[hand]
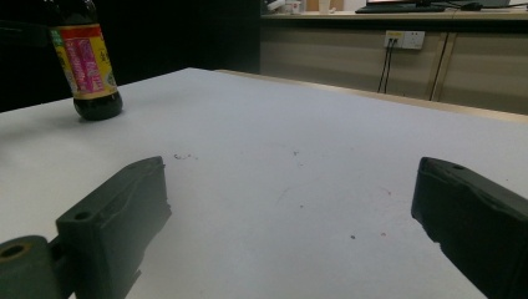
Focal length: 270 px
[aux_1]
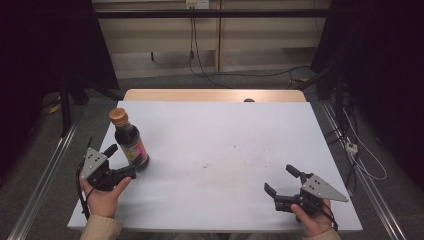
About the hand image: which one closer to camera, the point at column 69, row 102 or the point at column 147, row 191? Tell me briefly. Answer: The point at column 147, row 191 is nearer.
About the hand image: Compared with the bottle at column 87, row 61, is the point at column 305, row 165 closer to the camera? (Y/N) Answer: Y
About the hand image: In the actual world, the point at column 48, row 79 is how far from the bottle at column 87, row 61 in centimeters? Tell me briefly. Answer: I get 68.8 cm.
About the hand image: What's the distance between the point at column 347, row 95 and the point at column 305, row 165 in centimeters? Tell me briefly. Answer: Straight line: 22.9 cm.
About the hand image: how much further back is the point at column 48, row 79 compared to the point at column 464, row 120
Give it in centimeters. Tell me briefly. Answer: 52.5 cm, approximately.
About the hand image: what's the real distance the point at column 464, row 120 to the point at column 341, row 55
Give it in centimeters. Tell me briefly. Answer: The distance is about 126.0 cm.
